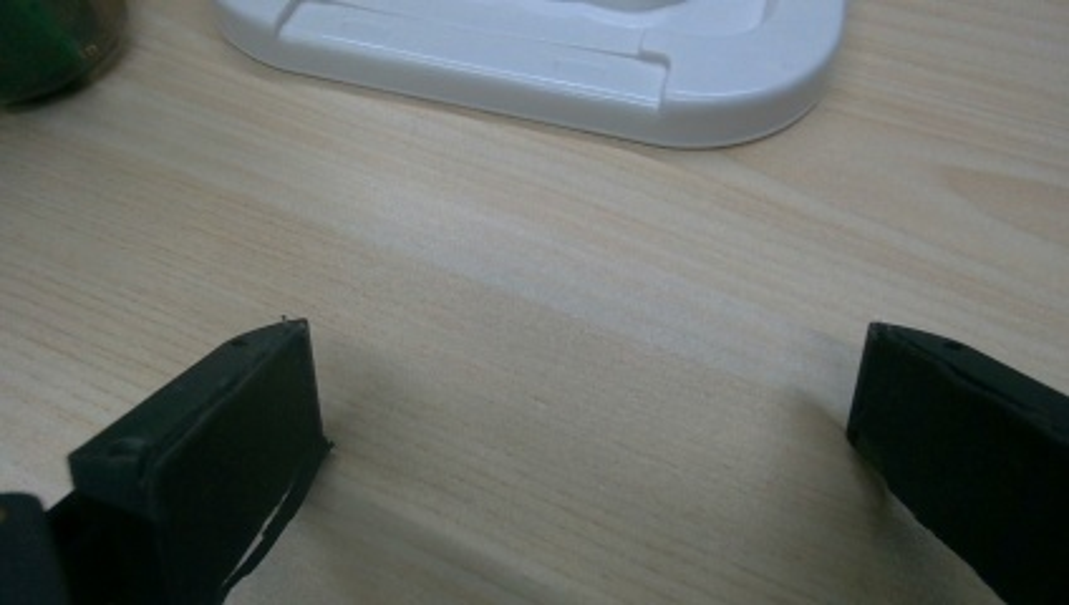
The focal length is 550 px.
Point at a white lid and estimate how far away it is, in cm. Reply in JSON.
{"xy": [661, 71], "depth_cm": 12.3}
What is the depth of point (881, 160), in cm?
12.5
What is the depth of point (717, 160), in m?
0.125
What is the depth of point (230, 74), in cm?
13.9
